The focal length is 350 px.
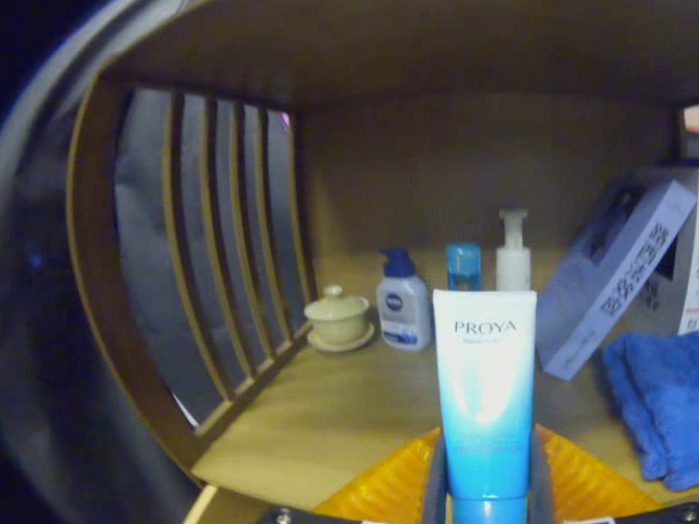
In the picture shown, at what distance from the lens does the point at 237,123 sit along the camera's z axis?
35.2 centimetres

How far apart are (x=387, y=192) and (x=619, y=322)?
1.206 ft

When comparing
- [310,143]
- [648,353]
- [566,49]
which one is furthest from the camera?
[310,143]

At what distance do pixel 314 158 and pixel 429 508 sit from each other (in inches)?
19.05

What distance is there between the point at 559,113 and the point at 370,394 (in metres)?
0.442

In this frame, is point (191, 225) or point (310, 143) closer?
point (191, 225)

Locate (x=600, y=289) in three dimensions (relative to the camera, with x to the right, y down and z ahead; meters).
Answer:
(0.225, 0.025, 0.263)

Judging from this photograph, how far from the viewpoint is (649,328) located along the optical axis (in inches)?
11.43

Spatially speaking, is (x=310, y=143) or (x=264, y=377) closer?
(x=264, y=377)

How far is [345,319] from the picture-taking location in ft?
1.372

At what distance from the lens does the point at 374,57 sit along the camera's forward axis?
0.294 meters

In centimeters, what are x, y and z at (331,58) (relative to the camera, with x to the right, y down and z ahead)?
(-4.2, -22.2, 29.3)

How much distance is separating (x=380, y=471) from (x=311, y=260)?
438 mm

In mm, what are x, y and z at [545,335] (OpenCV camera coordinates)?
(209, 92, 334)

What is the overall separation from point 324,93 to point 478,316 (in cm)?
40.2

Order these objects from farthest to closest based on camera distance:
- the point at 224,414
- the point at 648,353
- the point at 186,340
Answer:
the point at 186,340, the point at 224,414, the point at 648,353

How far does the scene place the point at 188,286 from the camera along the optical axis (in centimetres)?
29.6

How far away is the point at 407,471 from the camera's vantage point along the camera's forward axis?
9.7cm

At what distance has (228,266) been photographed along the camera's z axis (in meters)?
0.352

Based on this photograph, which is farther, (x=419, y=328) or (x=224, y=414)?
(x=419, y=328)

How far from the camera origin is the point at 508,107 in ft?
1.248

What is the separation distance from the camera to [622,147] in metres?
0.337

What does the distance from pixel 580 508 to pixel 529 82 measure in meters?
0.450
